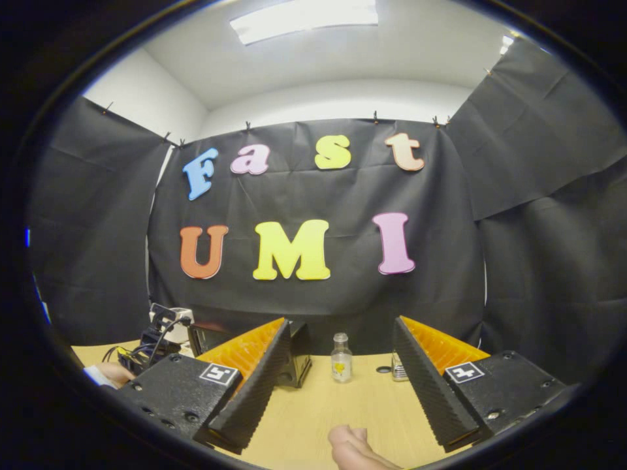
How far is the oven seen at x=300, y=356 from where the picture was taken? No need to be exact. About 53 centimeters from the camera.
I want the one farther from the camera, the surface at x=416, y=109 or the surface at x=396, y=235. The surface at x=416, y=109 is further.
How far is the surface at x=394, y=89 from where the picture was taken? No need to be exact. 139 centimeters.
